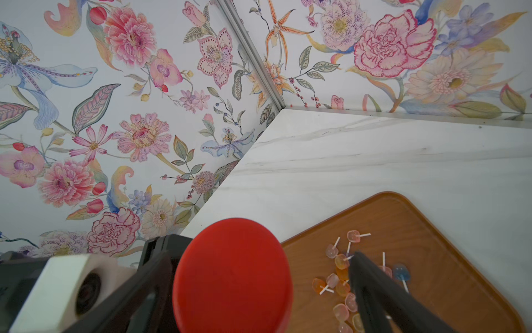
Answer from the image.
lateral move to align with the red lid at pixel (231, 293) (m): 0.015 left
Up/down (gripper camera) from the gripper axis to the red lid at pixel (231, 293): down
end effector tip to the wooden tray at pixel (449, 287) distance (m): 0.325
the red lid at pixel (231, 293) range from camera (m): 0.096
